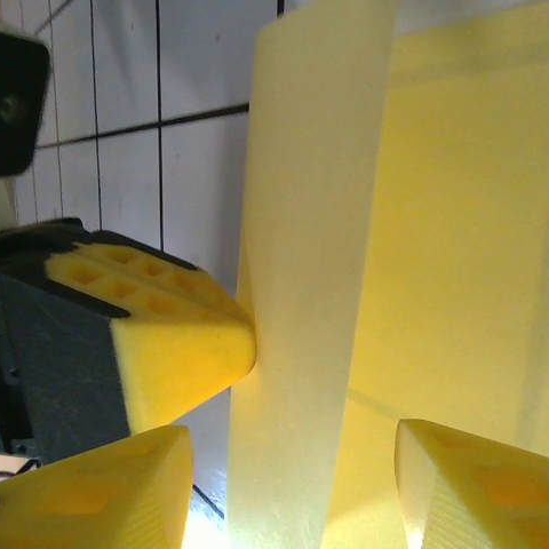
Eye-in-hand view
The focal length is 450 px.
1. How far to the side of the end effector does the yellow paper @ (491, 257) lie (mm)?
Right 51 mm.
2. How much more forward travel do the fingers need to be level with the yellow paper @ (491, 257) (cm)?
3.6 cm.
